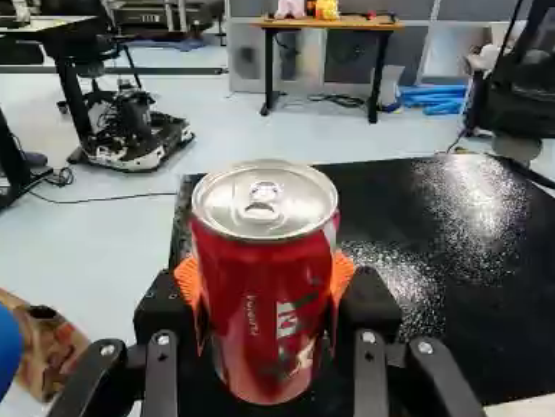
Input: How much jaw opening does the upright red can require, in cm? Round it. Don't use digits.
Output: five centimetres
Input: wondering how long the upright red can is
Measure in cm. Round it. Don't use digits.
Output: eleven centimetres
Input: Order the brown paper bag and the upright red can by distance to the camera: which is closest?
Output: the upright red can
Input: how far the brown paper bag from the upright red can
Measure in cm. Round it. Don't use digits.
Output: one hundred centimetres
